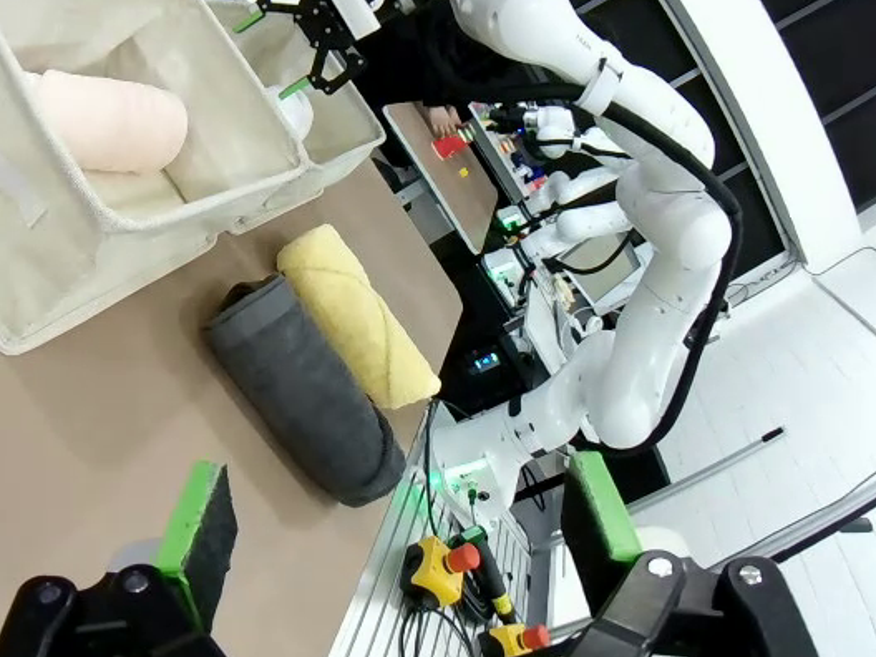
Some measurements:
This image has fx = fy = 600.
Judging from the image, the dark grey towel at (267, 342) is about 218 mm long.
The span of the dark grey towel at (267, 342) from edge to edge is 85 mm.
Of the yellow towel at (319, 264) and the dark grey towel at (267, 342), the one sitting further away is the yellow towel.
